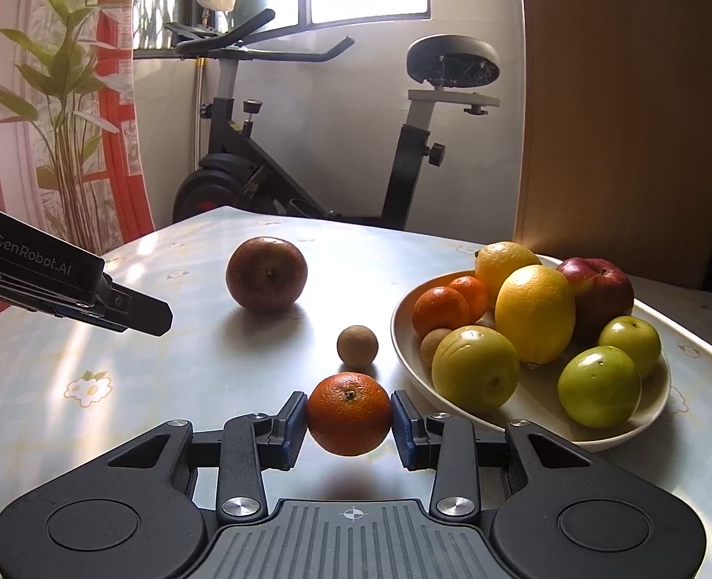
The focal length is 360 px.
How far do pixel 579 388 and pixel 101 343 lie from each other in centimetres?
34.0

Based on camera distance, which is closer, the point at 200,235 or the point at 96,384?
the point at 96,384

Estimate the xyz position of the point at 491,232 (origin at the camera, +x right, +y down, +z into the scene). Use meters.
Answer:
(0.398, -0.172, 1.020)

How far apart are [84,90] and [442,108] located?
93.6 cm

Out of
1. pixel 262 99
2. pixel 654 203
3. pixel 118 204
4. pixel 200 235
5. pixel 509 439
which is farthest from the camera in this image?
pixel 262 99

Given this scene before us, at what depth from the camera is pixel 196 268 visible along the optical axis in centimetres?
38.4

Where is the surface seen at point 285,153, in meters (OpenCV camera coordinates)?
(-0.247, -0.483, 1.216)

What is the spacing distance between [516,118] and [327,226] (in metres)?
0.714

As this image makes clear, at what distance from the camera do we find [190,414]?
187mm

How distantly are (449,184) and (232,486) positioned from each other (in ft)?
3.502

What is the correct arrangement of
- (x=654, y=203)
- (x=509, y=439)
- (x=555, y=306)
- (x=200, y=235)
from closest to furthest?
1. (x=509, y=439)
2. (x=555, y=306)
3. (x=654, y=203)
4. (x=200, y=235)

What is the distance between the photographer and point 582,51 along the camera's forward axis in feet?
1.028

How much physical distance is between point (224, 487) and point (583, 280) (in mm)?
236

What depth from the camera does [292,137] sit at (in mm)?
1180

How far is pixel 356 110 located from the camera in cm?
105.5

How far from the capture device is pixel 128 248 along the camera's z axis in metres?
0.472

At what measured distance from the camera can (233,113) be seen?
0.982 meters

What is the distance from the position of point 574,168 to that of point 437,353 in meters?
0.365

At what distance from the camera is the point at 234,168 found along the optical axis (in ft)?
3.164

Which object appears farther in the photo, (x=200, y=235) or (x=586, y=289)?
(x=200, y=235)

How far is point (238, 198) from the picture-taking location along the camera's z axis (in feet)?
3.159

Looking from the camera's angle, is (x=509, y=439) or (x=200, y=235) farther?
(x=200, y=235)

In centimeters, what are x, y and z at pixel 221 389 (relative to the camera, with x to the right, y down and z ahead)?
(-8.3, 6.1, 20.8)
